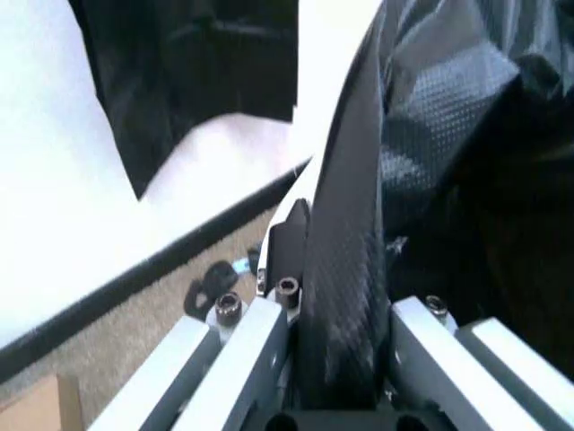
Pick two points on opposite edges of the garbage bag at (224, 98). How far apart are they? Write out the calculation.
True span: about 27.0 cm
Edge pixels: (99, 98), (295, 98)
Span in pixels = 295 - 99 = 196 px
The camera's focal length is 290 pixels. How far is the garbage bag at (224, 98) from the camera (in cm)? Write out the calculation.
Distance = focal length * true span / span in pixels = 290 * 27.0 / 196 = 39.9 cm
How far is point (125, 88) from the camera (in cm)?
30.8
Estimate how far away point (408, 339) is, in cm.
7.6
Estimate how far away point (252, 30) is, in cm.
39.1
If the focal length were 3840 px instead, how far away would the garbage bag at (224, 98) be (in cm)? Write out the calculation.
Distance = focal length * true span / span in pixels = 3840 * 27.0 / 196 = 529.0 cm
